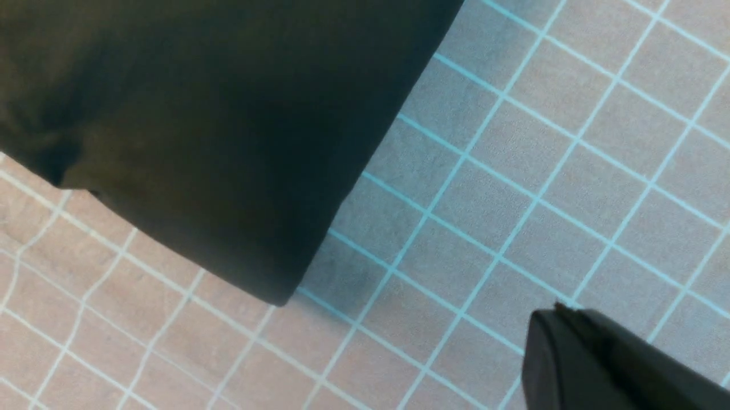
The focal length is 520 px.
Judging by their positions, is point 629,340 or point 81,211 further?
point 81,211

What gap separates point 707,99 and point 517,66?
102 millimetres

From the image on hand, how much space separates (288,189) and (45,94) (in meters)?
0.140

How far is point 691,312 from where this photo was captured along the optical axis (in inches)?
11.29

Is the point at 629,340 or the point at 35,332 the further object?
the point at 35,332

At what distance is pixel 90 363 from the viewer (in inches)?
12.42

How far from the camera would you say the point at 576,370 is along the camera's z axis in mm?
91

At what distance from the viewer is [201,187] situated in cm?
27.8

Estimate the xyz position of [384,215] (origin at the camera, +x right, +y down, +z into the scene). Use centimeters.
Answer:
(1.1, 0.3, 29.6)

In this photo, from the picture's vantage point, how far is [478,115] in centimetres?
28.8

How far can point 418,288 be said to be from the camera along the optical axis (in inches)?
11.68

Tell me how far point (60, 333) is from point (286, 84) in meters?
0.207

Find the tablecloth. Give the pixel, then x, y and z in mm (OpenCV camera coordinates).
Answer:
(514, 170), at (84, -22, 288)

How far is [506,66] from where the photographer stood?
285 millimetres

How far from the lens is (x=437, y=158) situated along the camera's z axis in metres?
0.291

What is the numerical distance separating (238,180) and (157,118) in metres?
0.054

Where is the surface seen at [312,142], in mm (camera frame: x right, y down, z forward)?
(-27, -36, 270)
